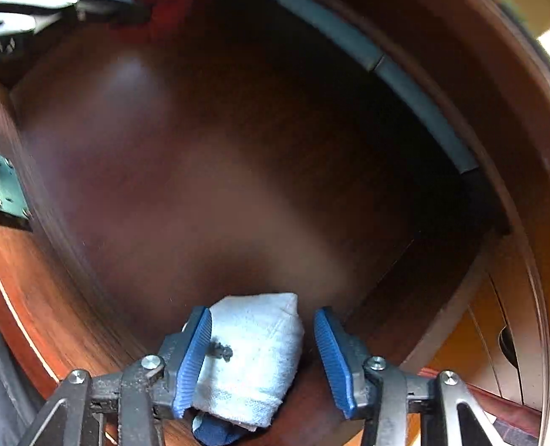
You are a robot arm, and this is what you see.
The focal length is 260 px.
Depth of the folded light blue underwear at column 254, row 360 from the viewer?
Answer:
11 centimetres, roughly.
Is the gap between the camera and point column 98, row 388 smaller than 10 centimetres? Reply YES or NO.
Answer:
YES.
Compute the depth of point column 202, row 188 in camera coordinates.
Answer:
15 centimetres, roughly.
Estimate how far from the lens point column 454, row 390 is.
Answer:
About 5 centimetres from the camera.
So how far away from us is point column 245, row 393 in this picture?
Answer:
Maybe 10 centimetres.
